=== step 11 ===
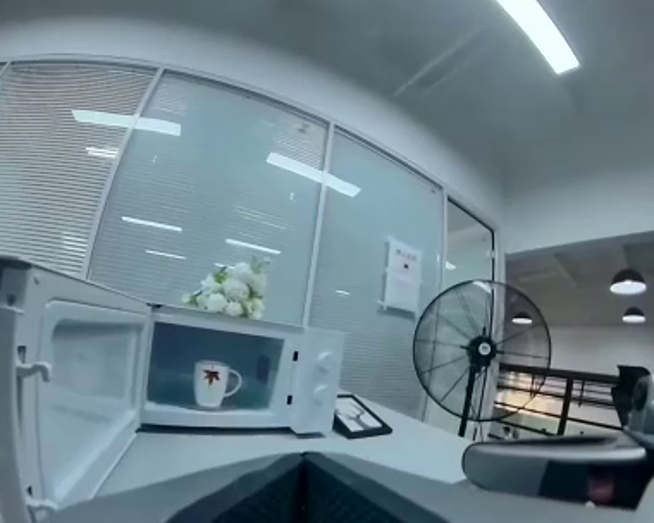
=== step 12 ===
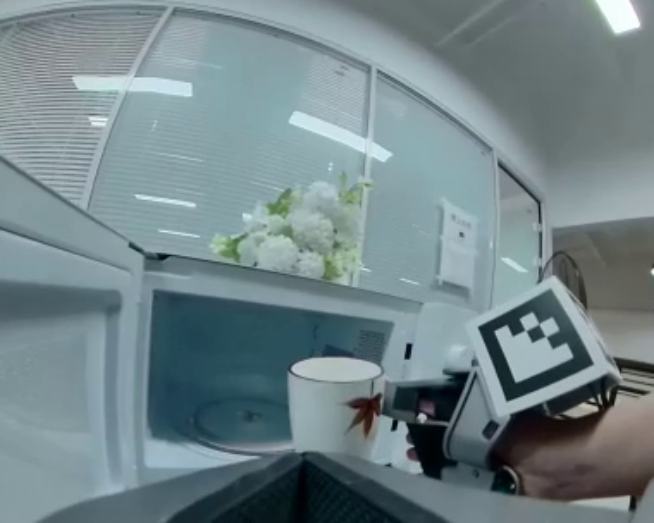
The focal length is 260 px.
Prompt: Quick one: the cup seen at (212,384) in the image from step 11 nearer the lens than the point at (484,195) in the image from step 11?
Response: Yes.

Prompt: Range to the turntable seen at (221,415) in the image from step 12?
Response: Approx. 31 centimeters.

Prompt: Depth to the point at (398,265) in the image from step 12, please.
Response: Approx. 124 centimeters.

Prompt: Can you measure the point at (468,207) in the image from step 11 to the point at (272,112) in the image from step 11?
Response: Approx. 185 centimeters.

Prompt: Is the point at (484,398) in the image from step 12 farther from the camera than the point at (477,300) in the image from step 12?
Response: No.

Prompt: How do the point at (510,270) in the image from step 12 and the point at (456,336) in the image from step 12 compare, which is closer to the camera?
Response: The point at (456,336) in the image from step 12.

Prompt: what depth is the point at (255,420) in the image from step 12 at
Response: Approx. 32 centimeters.

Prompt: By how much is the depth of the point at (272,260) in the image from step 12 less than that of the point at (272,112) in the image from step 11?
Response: 126 centimeters.

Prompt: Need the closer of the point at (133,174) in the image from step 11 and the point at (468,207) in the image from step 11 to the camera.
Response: The point at (133,174) in the image from step 11.

